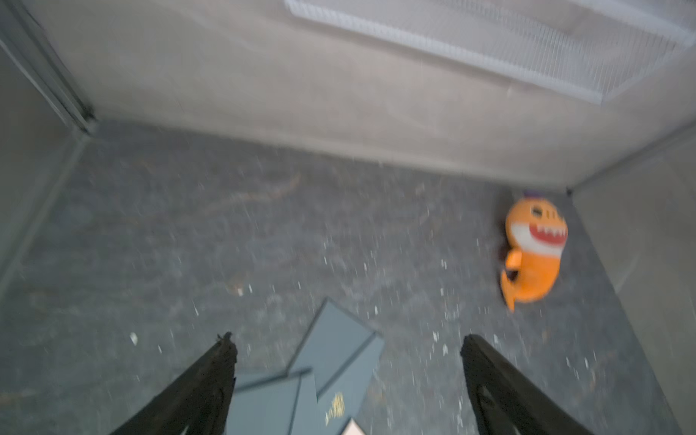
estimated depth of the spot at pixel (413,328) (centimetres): 43.6
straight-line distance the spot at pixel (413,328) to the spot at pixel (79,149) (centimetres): 61.7
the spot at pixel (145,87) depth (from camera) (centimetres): 43.5
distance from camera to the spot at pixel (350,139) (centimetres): 55.7
